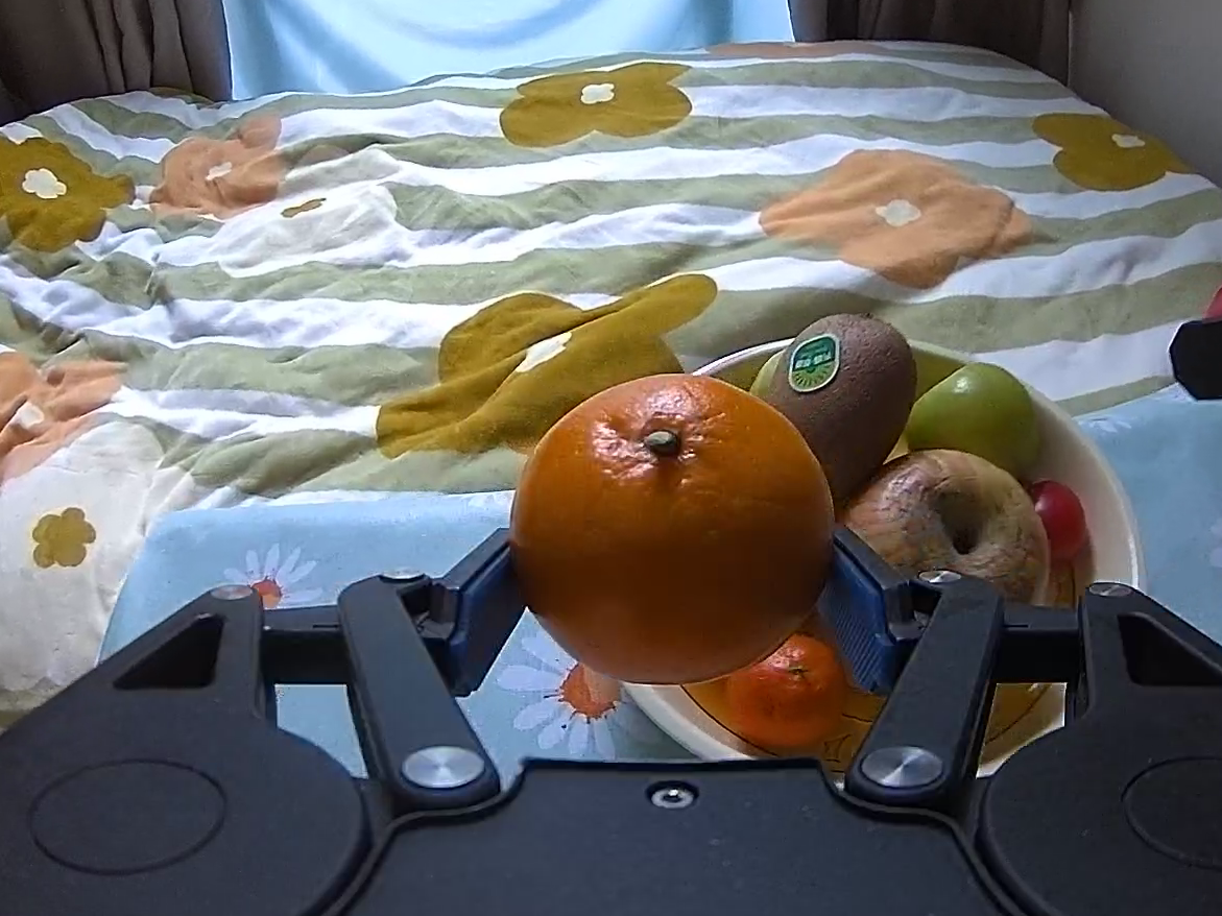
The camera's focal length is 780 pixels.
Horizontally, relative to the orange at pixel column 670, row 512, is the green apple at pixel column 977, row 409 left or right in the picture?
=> Right
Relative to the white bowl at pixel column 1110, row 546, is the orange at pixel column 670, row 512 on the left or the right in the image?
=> Left
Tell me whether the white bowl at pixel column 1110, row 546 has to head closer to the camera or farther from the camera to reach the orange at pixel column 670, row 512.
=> Closer
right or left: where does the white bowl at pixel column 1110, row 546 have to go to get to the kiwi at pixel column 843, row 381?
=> Left
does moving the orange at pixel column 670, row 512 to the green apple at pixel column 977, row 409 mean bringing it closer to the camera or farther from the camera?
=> Farther
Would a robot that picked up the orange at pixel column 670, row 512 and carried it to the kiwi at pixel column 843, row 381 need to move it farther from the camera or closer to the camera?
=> Farther
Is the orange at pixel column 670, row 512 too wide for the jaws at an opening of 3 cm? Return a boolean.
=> True
